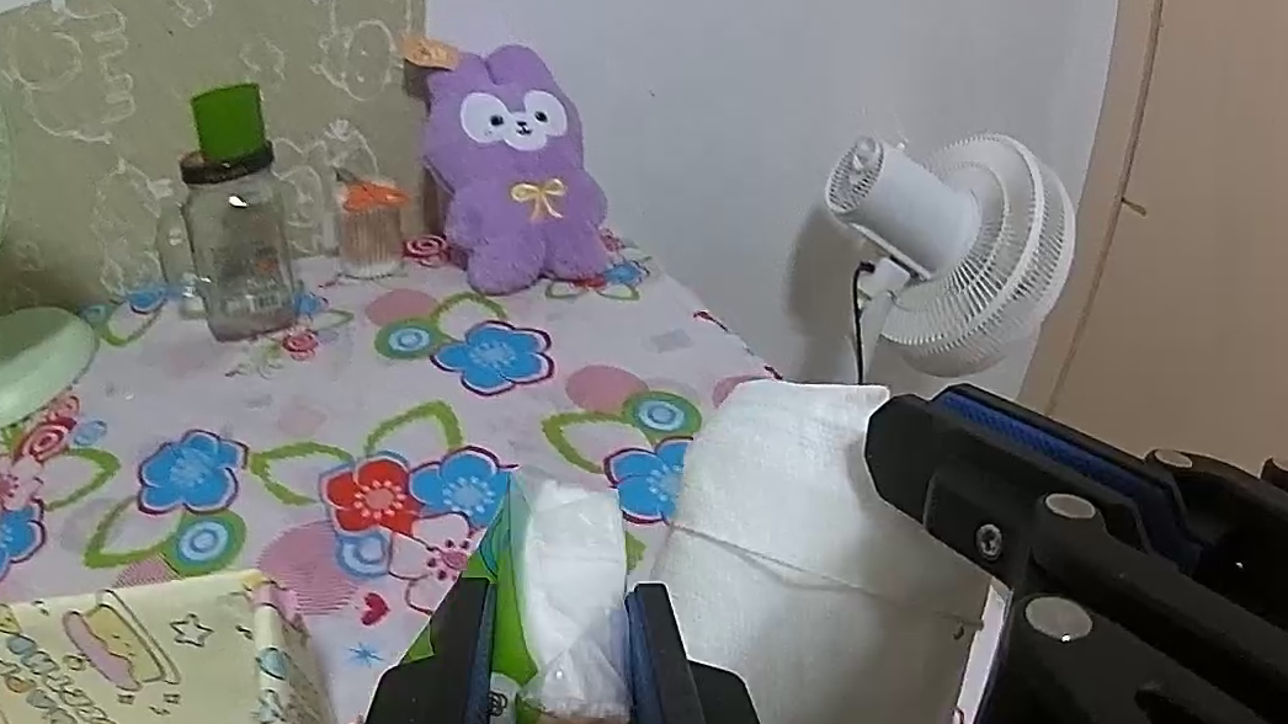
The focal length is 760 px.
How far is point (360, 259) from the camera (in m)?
0.618
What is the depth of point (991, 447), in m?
0.096
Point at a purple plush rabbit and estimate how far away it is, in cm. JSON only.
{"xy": [500, 143], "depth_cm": 57.9}
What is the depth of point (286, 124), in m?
0.604
